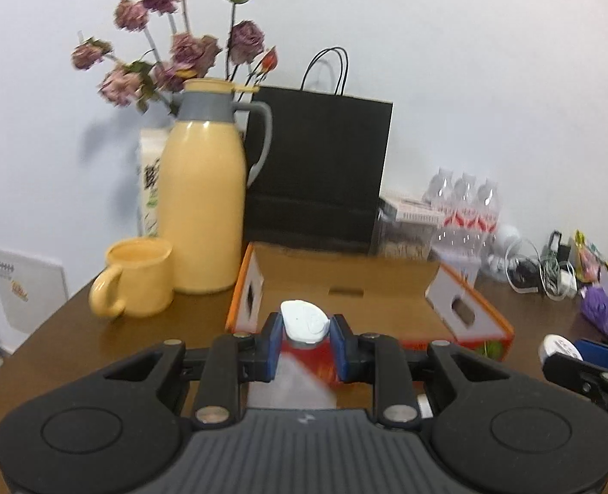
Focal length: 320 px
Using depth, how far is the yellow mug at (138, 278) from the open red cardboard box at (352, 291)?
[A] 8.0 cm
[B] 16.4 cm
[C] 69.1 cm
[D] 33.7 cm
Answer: D
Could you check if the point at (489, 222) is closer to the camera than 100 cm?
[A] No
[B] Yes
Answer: B
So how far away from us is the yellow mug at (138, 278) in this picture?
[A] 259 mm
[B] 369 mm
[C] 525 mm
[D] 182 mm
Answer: B
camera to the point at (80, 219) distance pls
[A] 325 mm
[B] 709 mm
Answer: B
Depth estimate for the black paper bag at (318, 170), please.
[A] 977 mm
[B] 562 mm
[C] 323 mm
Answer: B
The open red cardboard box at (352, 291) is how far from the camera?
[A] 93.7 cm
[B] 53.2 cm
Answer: B
